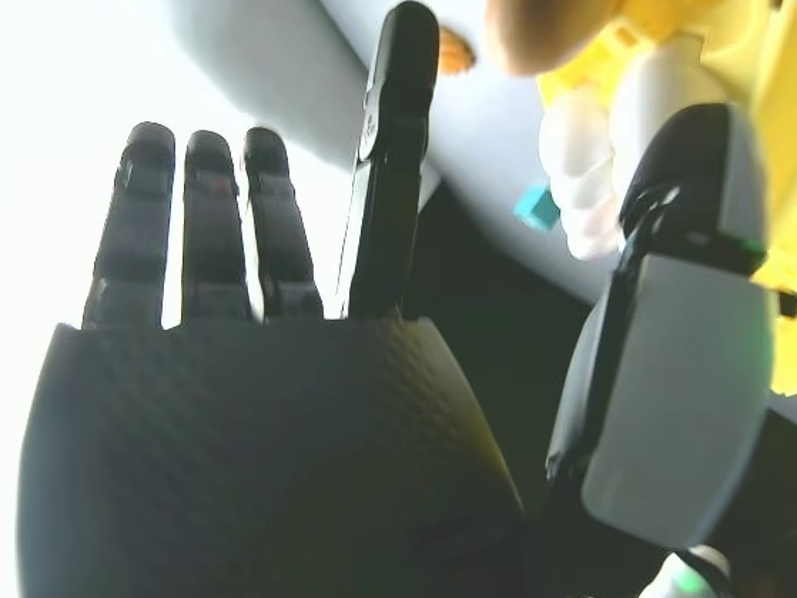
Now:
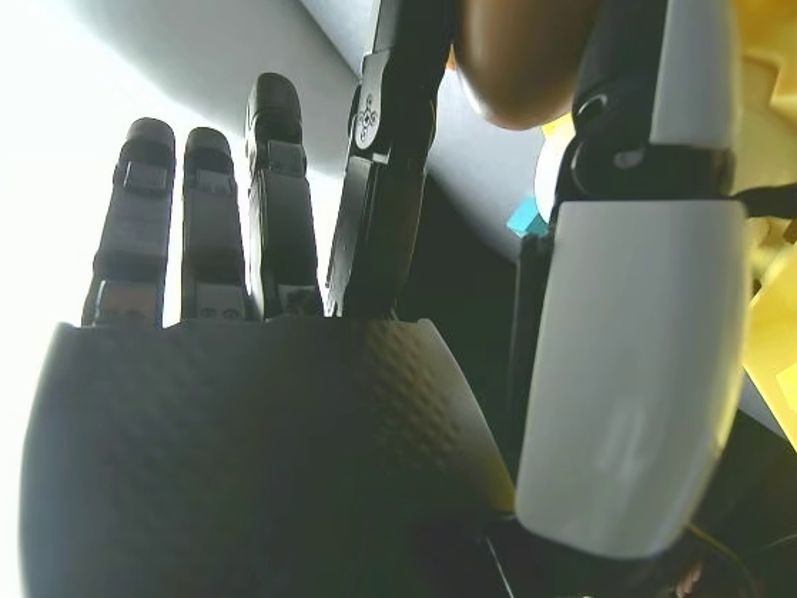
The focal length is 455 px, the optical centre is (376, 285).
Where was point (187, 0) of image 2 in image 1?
[253, 22]
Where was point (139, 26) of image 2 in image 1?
[215, 41]
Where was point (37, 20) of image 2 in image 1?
[140, 35]
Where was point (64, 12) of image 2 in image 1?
[161, 28]
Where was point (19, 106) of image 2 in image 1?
[117, 103]
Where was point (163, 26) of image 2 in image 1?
[233, 42]
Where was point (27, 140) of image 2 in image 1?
[120, 132]
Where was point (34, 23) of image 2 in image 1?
[137, 37]
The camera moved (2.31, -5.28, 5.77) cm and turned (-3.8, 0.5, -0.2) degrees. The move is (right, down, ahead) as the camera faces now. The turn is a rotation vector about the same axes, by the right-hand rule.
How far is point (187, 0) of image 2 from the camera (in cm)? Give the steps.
In image 1: (253, 22)
Lens distortion: too large to triangulate
Estimated depth ~ 30.1 cm
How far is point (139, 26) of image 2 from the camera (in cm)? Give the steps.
In image 1: (215, 41)
Lens distortion: too large to triangulate
Estimated depth ~ 29.2 cm
